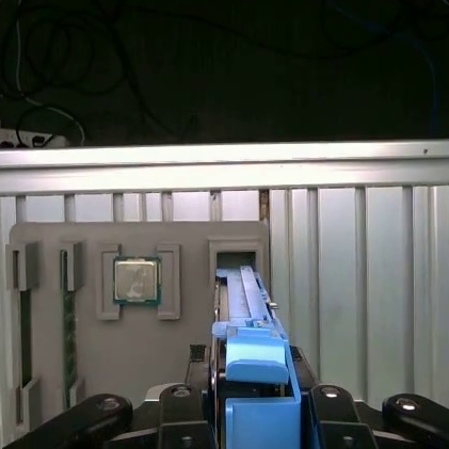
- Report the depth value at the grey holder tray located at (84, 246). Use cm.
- It's roughly 33 cm from the lens.
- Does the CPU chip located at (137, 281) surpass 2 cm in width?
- Yep
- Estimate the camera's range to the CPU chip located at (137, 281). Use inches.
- 13 in, roughly.
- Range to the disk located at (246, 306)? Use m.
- That's 0.18 m.
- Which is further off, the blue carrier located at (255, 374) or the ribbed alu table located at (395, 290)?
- The ribbed alu table is more distant.
